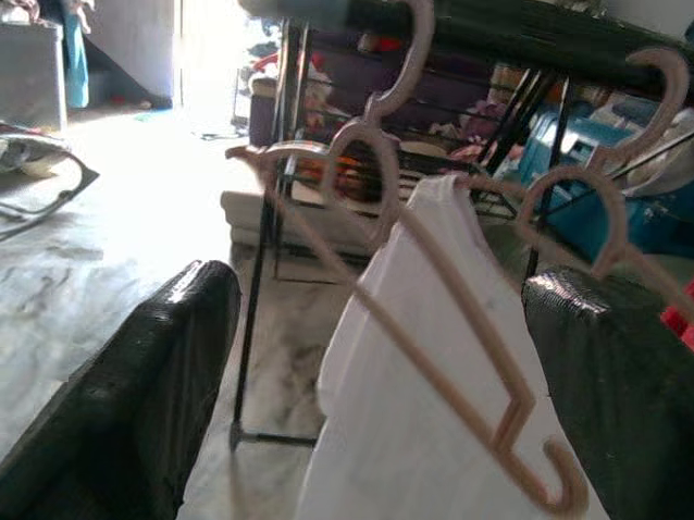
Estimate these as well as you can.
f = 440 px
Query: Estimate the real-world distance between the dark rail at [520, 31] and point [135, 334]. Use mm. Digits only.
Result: 270
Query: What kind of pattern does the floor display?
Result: The floor displays a marbled pattern with grey streaks.
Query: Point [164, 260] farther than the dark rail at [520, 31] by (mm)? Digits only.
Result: 1160
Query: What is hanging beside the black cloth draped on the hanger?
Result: The cloth is white, not black; another hanger is beside it.
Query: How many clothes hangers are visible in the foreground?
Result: Two hangers
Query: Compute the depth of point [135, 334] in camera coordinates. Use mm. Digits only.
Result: 68
